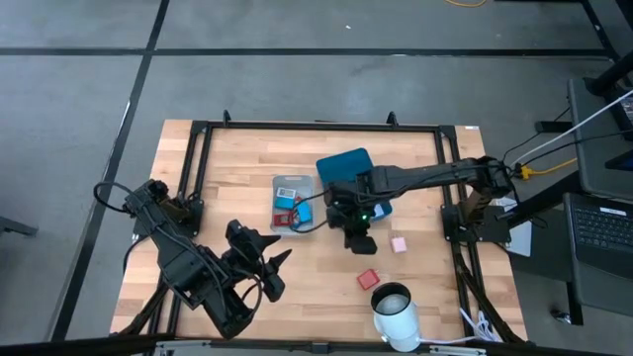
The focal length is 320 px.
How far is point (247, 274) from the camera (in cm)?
59.9
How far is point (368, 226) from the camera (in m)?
0.799
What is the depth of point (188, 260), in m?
0.495
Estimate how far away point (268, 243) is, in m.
0.687
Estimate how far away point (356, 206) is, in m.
0.768
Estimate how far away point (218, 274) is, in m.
0.527
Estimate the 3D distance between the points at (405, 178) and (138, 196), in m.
0.533
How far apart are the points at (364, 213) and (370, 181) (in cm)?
10.0
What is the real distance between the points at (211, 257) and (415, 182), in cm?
43.2
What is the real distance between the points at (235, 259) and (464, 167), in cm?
49.5
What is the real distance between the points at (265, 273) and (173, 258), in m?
0.177
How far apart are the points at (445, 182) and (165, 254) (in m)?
0.552
